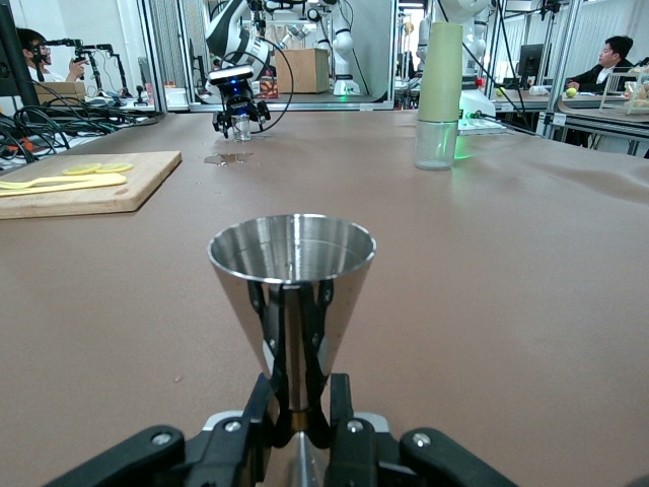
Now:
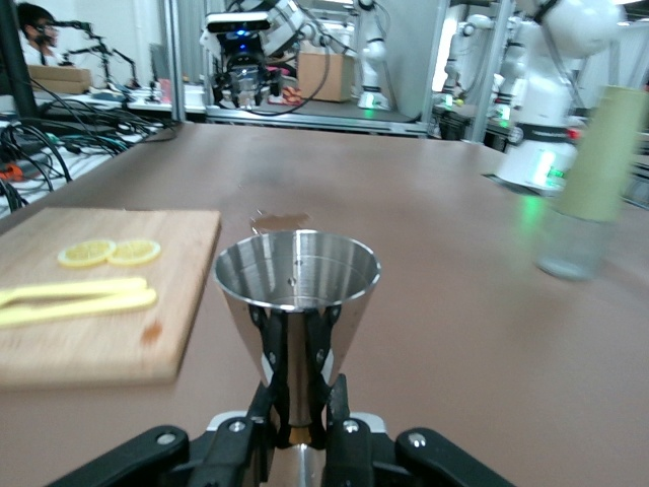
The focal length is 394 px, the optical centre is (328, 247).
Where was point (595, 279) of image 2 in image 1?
[453, 168]
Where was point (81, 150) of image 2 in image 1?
[78, 134]
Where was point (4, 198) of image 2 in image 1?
[22, 156]
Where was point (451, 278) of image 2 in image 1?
[342, 172]
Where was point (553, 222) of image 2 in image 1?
[418, 130]
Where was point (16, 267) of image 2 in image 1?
[36, 176]
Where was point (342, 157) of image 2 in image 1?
[297, 125]
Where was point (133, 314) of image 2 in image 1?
[111, 186]
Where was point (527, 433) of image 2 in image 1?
[342, 217]
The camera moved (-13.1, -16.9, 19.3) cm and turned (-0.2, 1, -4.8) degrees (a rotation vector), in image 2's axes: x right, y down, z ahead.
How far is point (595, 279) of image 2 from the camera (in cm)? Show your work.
Match in image 1: (453, 168)
Lens distortion: small
Corrected for the turn = (453, 168) rotated by (0.2, -1, 4.8) degrees = (452, 177)
Shift in x = 452 - 595 = -143 px
Pixels from centre = 452 - 328 = 124 px
Depth = (focal length × move right - pixels from centre × move ahead) / shift = (394 × (-13.1) - 124 × 19.3) / (-143) = (-5161.4 - 2393.2) / (-143) = -7554.6 / (-143) = 52.8 cm
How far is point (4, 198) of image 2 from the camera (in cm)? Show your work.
Match in image 1: (22, 156)
Lens distortion: small
Corrected for the turn = (22, 156) rotated by (0.2, -1, 4.8) degrees = (19, 127)
Shift in y = 127 - 198 = -71 px
Pixels from centre = 127 - 247 = -120 px
Depth = (focal length × move down - pixels from centre × move ahead) / shift = (394 × (-16.9) - (-120) × 19.3) / (-71) = (-6658.6 - (-2316)) / (-71) = -4342.6 / (-71) = 61.2 cm
